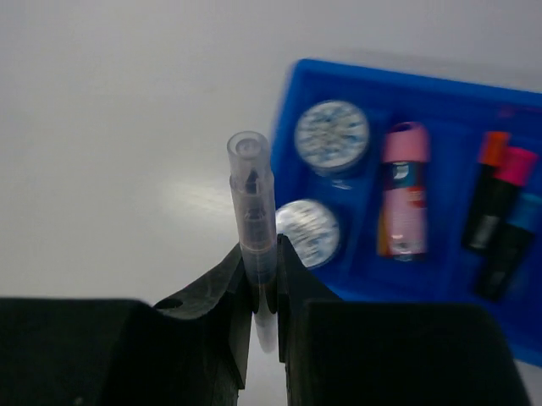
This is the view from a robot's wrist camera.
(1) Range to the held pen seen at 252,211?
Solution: 3.7 inches.
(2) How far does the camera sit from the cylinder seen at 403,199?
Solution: 11.9 inches.
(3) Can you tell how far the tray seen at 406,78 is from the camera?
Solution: 10.8 inches.
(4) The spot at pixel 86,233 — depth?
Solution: 17.6 inches.
